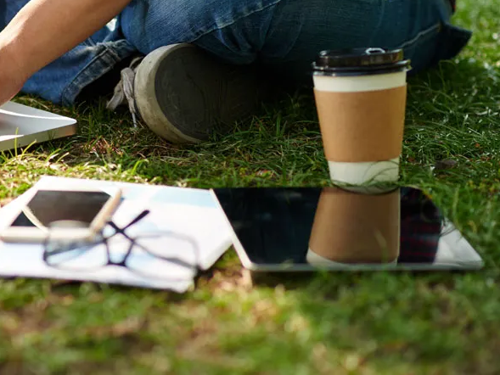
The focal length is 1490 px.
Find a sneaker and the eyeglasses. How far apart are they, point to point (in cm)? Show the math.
Sneaker: pixel (188, 94), depth ≈ 133.4 cm
Eyeglasses: pixel (126, 251), depth ≈ 110.2 cm
Difference across the image ≈ 13.3 cm
Depth difference = 133.4 − 110.2 = 23.2 cm
Distance = √(difference across the image² + depth difference²) = √(13.3² + 23.2²) = 26.7 cm
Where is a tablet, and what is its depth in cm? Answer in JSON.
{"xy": [342, 231], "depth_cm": 111.8}
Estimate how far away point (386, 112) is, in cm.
117.5
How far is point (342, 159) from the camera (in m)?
1.198
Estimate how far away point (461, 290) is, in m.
1.054
